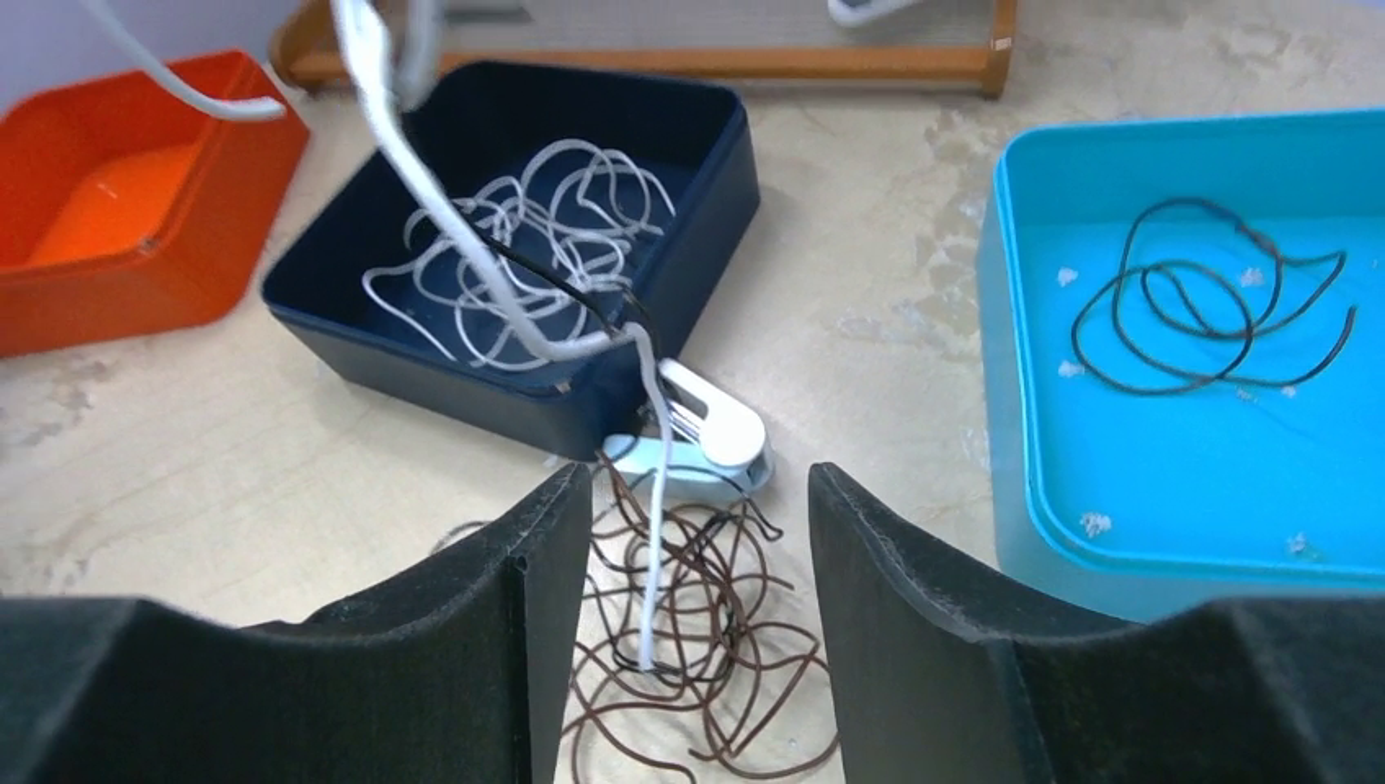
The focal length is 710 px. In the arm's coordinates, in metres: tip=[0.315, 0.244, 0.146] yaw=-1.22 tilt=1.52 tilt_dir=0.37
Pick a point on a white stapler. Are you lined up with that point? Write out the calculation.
White stapler: pixel (724, 458)
Going straight down, the gripper lands at: (772, 654)
Error right in the image ≈ -0.011 m
Error up in the image ≈ 0.066 m
Image right, in the arm's axes = (cos(yaw), sin(yaw)) = (cos(-1.22), sin(-1.22)) = (0.344, -0.939)
Image up, in the arm's axes = (-sin(yaw), cos(yaw)) = (0.939, 0.344)
Move = error right × image right + error up × image up = -0.011 × (0.344, -0.939) + 0.066 × (0.939, 0.344) = (0.058, 0.033) m
New position = tip + move = (0.315, 0.244) + (0.058, 0.033) = (0.373, 0.277) m
Distance to move = √(0.058² + 0.033²) = 0.067 m
Lined up (within 0.02 m)? 0.067 ≥ 0.02, so no
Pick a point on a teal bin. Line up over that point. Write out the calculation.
Teal bin: pixel (1189, 497)
Going straight down, the gripper lands at: (772, 654)
Error right in the image ≈ 0.154 m
Error up in the image ≈ 0.047 m
Image right, in the arm's axes = (cos(yaw), sin(yaw)) = (cos(-1.22), sin(-1.22)) = (0.344, -0.939)
Image up, in the arm's axes = (-sin(yaw), cos(yaw)) = (0.939, 0.344)
Move = error right × image right + error up × image up = 0.154 × (0.344, -0.939) + 0.047 × (0.939, 0.344) = (0.097, -0.128) m
New position = tip + move = (0.315, 0.244) + (0.097, -0.128) = (0.412, 0.116) m
Distance to move = √(0.097² + (-0.128)²) = 0.161 m
Lined up to begin with (within 0.02 m)? 0.161 ≥ 0.02, so no
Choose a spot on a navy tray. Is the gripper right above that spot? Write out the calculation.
Navy tray: pixel (507, 106)
Going straight down, the gripper lands at: (772, 654)
Error right in the image ≈ -0.135 m
Error up in the image ≈ 0.307 m
Image right, in the arm's axes = (cos(yaw), sin(yaw)) = (cos(-1.22), sin(-1.22)) = (0.344, -0.939)
Image up, in the arm's axes = (-sin(yaw), cos(yaw)) = (0.939, 0.344)
Move = error right × image right + error up × image up = -0.135 × (0.344, -0.939) + 0.307 × (0.939, 0.344) = (0.242, 0.232) m
New position = tip + move = (0.315, 0.244) + (0.242, 0.232) = (0.557, 0.476) m
Distance to move = √(0.242² + 0.232²) = 0.335 m
Lined up (within 0.02 m)? 0.335 ≥ 0.02, so no
